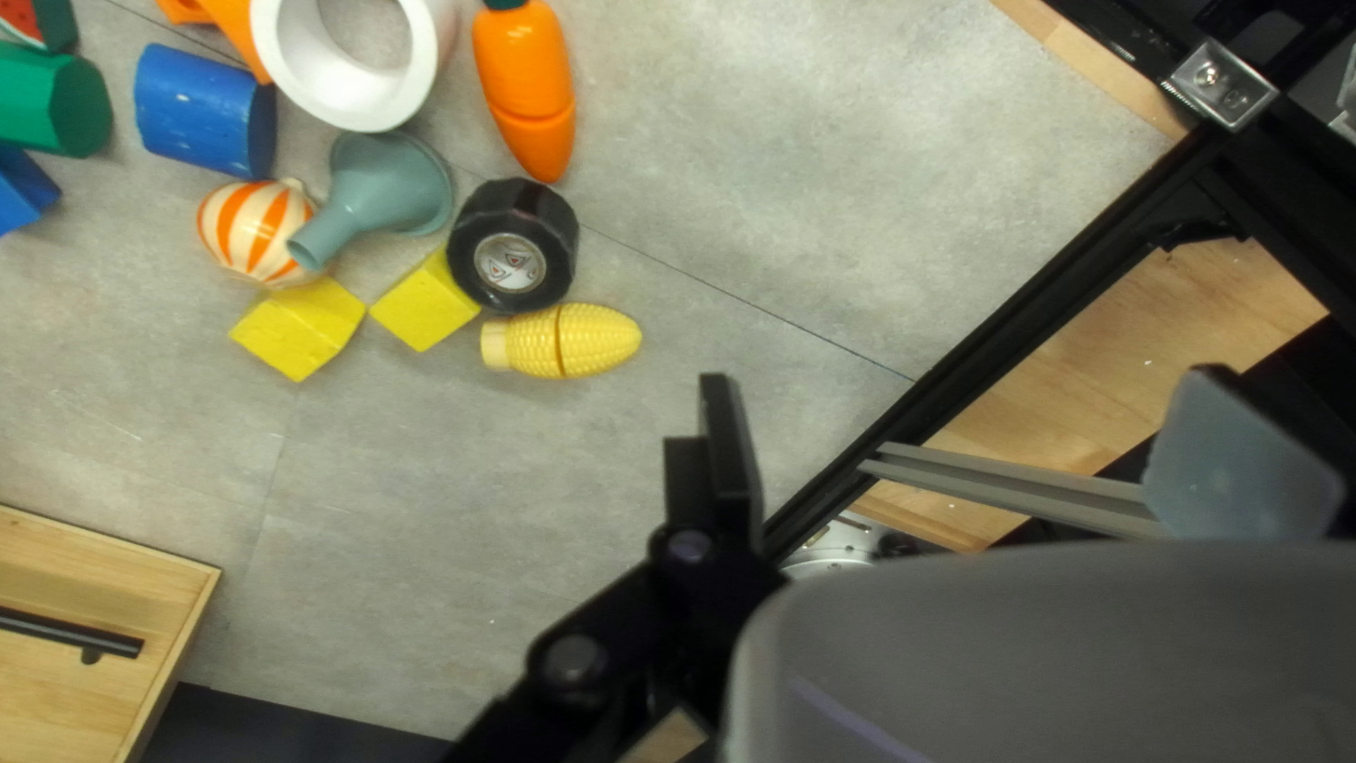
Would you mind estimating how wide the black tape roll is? Maybe 0.053 meters.
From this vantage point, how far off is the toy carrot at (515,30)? The camera is 0.271 meters from the toy carrot at (515,30).
